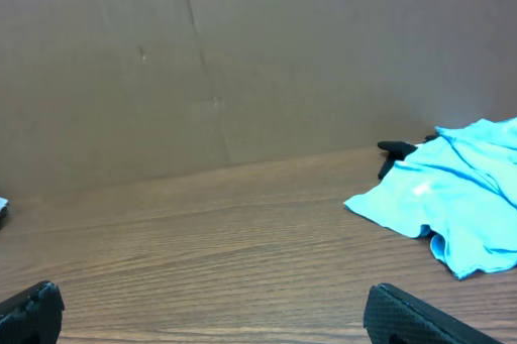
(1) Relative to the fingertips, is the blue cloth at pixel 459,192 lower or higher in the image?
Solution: higher
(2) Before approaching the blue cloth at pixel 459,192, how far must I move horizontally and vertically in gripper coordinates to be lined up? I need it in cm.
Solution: right: 28.6 cm, down: 9.9 cm
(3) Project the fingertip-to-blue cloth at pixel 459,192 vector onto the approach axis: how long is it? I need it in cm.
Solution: approx. 27.0 cm
